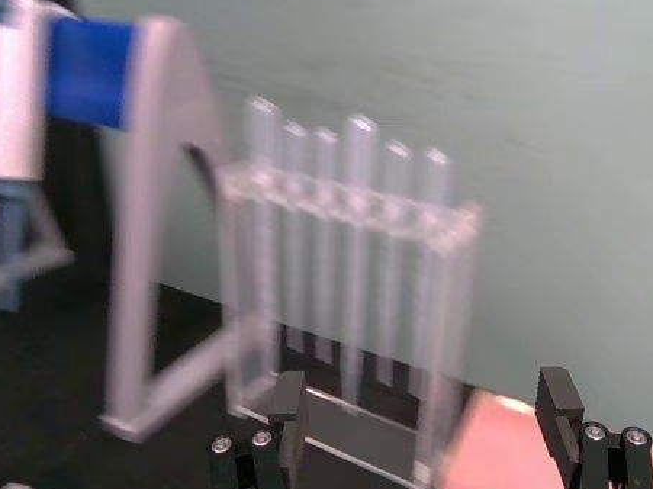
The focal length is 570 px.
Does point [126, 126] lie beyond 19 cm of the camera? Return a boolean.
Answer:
true
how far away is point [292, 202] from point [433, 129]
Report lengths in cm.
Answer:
40.2 cm
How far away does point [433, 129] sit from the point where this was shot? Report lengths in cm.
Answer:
70.4 cm
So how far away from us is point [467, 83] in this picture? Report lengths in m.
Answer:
0.659 m
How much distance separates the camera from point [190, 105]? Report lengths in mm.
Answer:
380 mm
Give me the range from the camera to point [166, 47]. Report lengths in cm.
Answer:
35.0 cm
